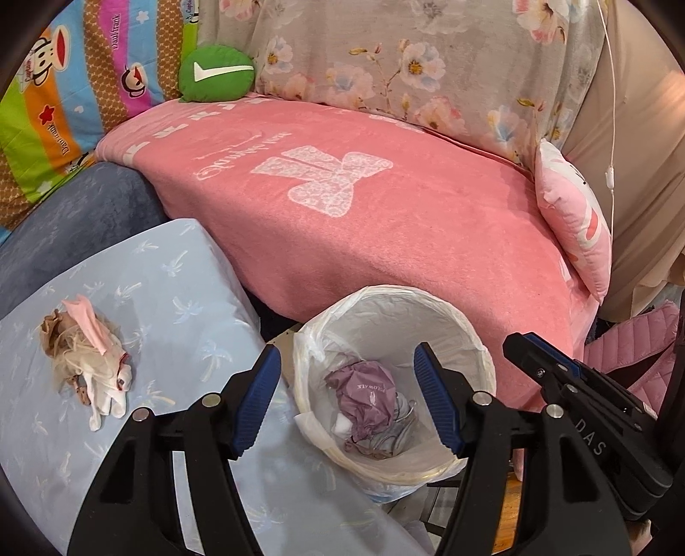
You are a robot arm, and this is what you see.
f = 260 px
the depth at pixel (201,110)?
The depth of pixel (201,110) is 70 centimetres.
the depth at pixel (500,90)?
The depth of pixel (500,90) is 56 centimetres.
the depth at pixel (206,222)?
The depth of pixel (206,222) is 47 centimetres.
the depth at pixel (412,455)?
The depth of pixel (412,455) is 29 centimetres.
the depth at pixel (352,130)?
The depth of pixel (352,130) is 67 centimetres.
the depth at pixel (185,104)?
The depth of pixel (185,104) is 75 centimetres.
